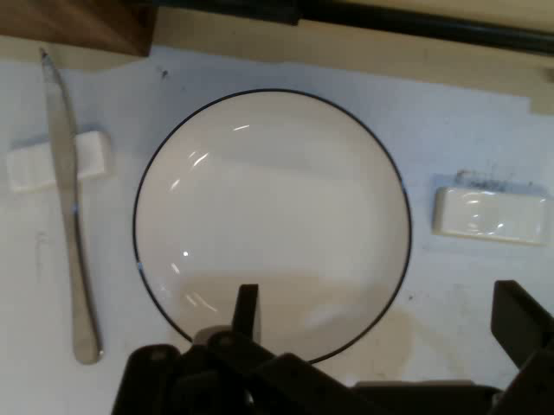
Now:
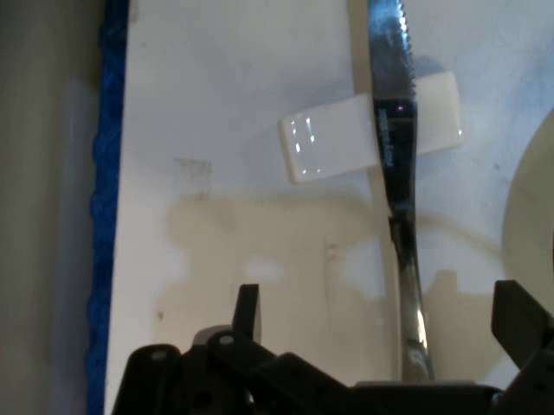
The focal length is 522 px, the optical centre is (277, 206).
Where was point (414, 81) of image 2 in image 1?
[75, 135]
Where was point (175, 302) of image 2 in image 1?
out of view
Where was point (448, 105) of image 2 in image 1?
[94, 150]
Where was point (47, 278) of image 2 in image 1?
out of view
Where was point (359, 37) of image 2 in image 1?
[59, 109]
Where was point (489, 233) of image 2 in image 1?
[129, 226]
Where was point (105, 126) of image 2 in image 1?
out of view
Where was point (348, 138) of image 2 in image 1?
[41, 167]
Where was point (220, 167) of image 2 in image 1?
out of view
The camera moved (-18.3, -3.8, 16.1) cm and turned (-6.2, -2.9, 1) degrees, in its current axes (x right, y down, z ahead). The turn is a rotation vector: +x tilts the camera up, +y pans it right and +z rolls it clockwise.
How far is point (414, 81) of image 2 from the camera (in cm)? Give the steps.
In image 1: (75, 135)
Lens distortion: small
Without the rotation = (75, 135) rotated by (6.2, 2.9, -1) degrees = (99, 82)
Shift in x = 99 - 414 = -315 px
Pixels from centre = 99 - 277 = -178 px
Depth = (focal length * move right - pixels from centre * move ahead) / shift = (522 * (-18.3) - (-178) * 16.1) / (-315) = (-9552.6 - (-2865.8)) / (-315) = -6686.8 / (-315) = 21.2 cm
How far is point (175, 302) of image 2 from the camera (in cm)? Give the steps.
In image 1: out of view, so can't triangulate
Depth by eye ~ 26.1 cm
